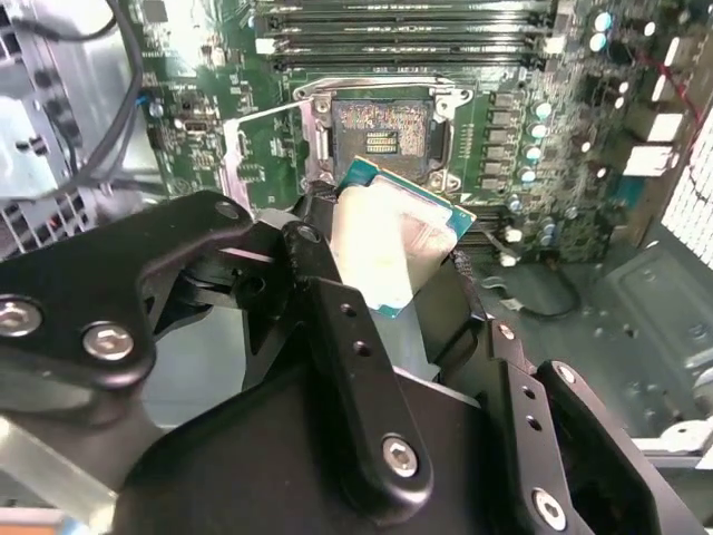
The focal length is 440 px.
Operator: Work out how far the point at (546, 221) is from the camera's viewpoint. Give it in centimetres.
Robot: Depth: 29.8 cm.
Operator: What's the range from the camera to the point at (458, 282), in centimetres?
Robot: It's about 13.8 cm away.
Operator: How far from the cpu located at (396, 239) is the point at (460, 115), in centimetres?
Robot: Close to 14.9 cm.
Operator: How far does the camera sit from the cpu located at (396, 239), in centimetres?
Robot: 14.4 cm, roughly.
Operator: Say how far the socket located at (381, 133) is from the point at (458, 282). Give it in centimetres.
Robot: approx 15.1 cm
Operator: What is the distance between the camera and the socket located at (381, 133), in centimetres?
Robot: The depth is 26.3 cm.
